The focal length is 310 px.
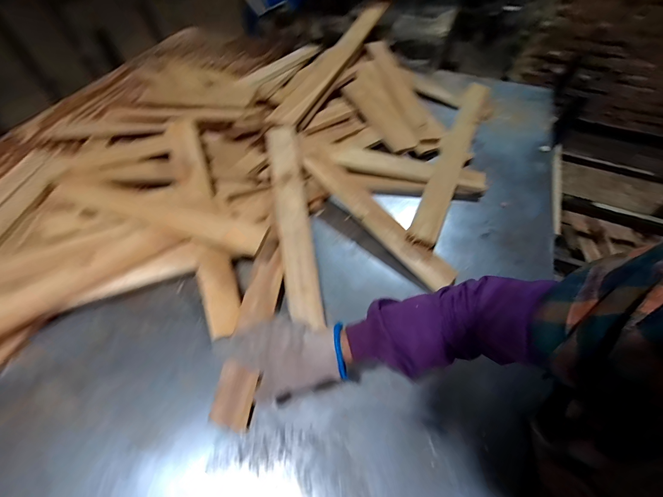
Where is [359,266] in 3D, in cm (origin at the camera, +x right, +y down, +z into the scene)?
(6.0, 3.9, 66.2)

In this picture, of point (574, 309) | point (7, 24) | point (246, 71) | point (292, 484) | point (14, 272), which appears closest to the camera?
point (574, 309)

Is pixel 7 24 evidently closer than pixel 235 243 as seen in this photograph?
No

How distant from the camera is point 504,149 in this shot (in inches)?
31.69

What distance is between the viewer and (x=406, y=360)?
385 millimetres

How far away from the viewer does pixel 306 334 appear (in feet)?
1.393

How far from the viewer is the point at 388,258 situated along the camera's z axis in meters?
0.656

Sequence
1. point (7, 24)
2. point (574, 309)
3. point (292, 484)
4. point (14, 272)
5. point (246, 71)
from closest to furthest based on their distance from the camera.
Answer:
point (574, 309) → point (292, 484) → point (14, 272) → point (246, 71) → point (7, 24)

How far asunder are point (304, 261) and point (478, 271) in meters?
0.373

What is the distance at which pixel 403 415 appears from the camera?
0.493 m

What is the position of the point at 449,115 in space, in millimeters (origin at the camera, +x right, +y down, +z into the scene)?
(373, -419, 983)

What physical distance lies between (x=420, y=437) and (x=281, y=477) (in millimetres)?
215

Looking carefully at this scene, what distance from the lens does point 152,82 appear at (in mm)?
1015

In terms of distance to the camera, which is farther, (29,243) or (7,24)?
(7,24)

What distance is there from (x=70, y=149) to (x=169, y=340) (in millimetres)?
634

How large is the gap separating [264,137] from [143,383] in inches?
21.81

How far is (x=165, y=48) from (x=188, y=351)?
4.313 ft

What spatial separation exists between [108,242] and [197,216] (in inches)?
7.02

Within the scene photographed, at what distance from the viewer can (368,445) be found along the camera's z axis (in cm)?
46.9

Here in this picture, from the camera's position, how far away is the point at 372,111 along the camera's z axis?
0.927 meters

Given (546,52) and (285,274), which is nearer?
(285,274)

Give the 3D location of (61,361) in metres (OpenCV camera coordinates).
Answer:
(-0.458, 0.192, 0.527)

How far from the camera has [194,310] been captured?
598 millimetres
